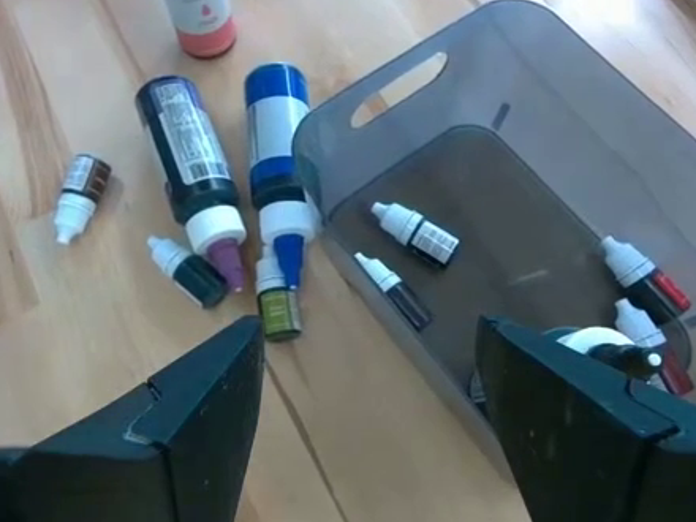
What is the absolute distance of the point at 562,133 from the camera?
0.27m

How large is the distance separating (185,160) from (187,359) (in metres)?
0.19

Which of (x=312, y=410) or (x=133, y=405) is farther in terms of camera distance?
(x=312, y=410)

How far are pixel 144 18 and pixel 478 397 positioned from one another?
12.00 inches

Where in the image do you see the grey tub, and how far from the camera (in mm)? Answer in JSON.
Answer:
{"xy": [543, 179], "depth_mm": 291}

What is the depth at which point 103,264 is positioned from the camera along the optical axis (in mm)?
269

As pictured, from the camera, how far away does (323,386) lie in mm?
252

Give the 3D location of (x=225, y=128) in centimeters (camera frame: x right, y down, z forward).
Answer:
(-7.2, -7.7, 30.0)

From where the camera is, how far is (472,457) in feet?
0.80

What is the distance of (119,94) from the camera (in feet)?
1.00

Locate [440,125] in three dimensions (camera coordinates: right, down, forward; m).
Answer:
(0.052, -0.076, 0.290)

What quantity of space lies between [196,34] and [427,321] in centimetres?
21.4

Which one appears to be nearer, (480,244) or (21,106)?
(480,244)

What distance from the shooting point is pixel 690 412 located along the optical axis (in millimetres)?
68

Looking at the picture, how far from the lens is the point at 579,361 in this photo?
85mm

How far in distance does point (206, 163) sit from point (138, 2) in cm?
15.7

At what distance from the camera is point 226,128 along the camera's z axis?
0.30 m

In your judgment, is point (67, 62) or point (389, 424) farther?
point (67, 62)
